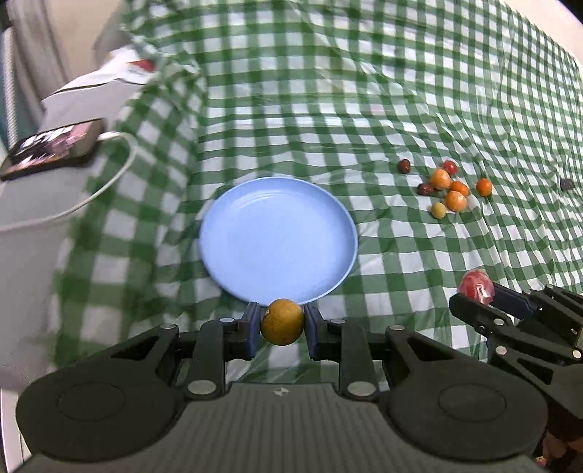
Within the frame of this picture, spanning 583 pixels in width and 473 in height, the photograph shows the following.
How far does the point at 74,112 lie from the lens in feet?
0.909

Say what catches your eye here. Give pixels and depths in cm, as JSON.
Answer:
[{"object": "round yellow fruit", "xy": [282, 322], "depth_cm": 12.5}, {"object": "bare blue plate", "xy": [255, 233], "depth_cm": 36.3}]

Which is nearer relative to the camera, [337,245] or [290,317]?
[290,317]

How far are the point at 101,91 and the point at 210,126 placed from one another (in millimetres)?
244

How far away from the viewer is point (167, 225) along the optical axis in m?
0.301

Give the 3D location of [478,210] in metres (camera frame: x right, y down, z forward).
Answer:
(0.356, -0.059, 0.399)

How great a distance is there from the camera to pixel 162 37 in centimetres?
42.9

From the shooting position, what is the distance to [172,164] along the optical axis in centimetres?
36.5

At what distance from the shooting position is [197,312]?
296 millimetres

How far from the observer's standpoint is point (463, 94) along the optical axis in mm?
548

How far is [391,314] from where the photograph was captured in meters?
0.313

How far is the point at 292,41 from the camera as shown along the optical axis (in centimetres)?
47.9

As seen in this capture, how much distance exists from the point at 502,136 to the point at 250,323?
844 millimetres

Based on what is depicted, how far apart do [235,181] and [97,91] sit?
0.281 metres

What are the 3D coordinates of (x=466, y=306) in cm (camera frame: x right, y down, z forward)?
(13.3, 4.6, 16.0)

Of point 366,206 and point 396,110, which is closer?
point 366,206

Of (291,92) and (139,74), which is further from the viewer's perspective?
(291,92)

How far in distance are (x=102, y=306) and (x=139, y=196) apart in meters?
0.152
